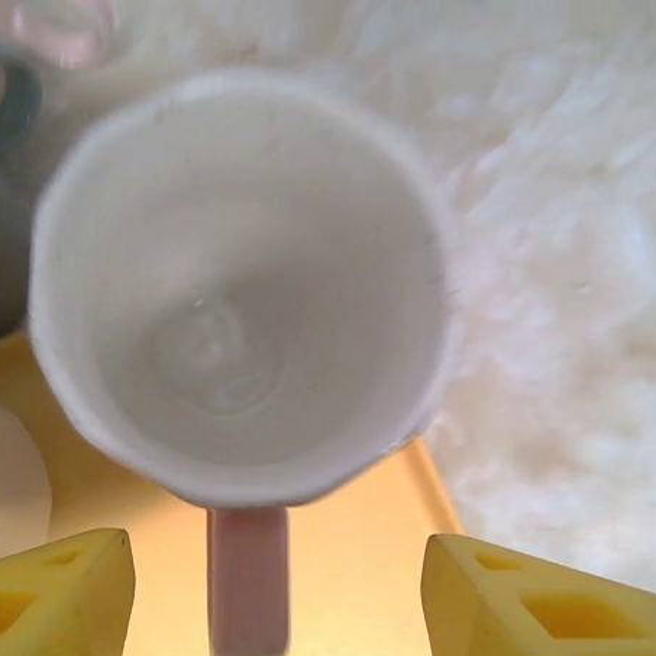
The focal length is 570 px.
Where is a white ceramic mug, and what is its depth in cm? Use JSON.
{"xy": [249, 203], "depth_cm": 14.2}
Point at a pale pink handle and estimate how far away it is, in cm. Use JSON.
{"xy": [246, 539], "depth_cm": 11.0}
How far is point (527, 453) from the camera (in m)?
0.229
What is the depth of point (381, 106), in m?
0.250
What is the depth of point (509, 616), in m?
0.065
